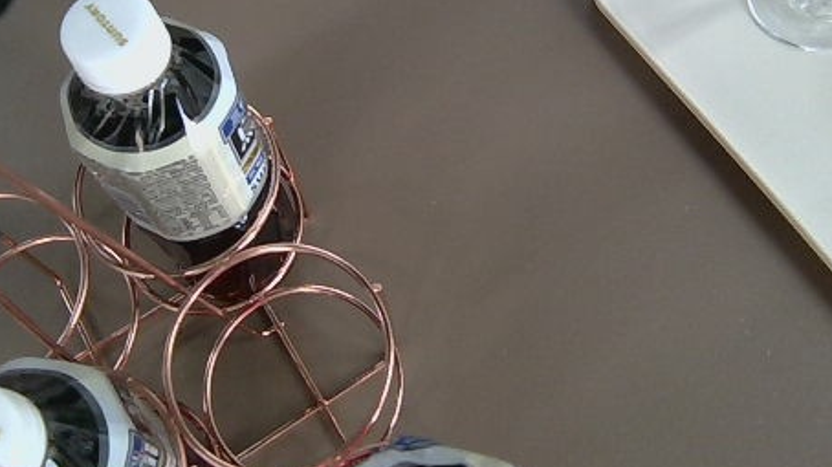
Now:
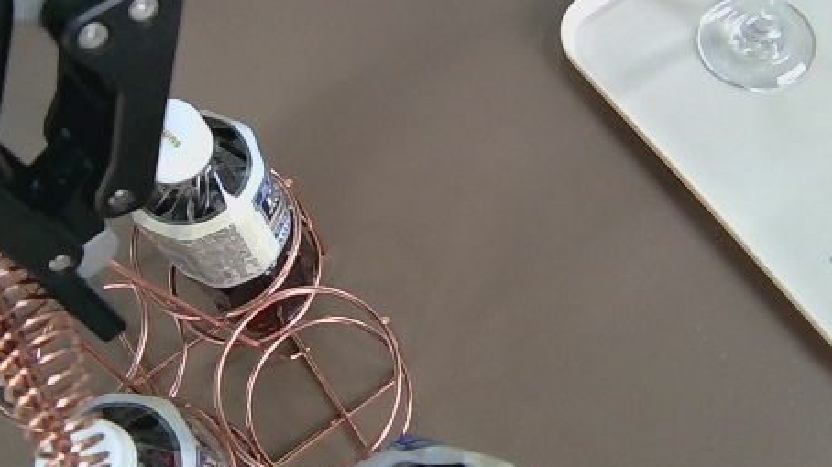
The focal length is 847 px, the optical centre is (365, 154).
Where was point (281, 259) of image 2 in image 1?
[253, 211]
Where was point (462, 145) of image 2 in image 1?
[472, 99]
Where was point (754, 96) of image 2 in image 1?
[810, 57]
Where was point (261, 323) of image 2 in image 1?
[229, 290]
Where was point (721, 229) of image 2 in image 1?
[769, 207]
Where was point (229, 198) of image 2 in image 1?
[190, 123]
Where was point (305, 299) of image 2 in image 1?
[281, 260]
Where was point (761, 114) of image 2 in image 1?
[818, 78]
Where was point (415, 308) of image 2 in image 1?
[409, 282]
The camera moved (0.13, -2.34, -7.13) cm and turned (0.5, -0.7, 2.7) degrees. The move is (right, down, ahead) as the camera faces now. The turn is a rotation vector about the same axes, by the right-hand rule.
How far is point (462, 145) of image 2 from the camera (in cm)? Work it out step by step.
Match in image 1: (472, 99)
Lens distortion: small
Corrected for the turn = (472, 99) rotated by (-0.5, 0.7, -2.7) degrees = (480, 101)
Parallax in y = 101 − 145 = -44 px
Pixels from centre = 101 − 154 = -53 px
Depth = (focal length × move down − pixels from centre × move ahead) ÷ parallax = (847 × (-2.34) − (-53) × (-7.13)) ÷ (-44) = (-1981.98 − 377.89) ÷ (-44) = -2359.87 ÷ (-44) = 53.6 cm
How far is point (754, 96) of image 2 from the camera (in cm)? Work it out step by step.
Match in image 1: (810, 57)
Lens distortion: small
Corrected for the turn = (810, 57) rotated by (-0.5, 0.7, -2.7) degrees = (818, 43)
Parallax in x = 818 − 754 = 64 px
Pixels from centre = 818 − 365 = 453 px
Depth = (focal length × move right − pixels from centre × move ahead) ÷ parallax = (847 × 0.13 − 453 × (-7.13)) ÷ 64 = (110.11 − (-3229.89)) ÷ 64 = 3340 ÷ 64 = 52.2 cm
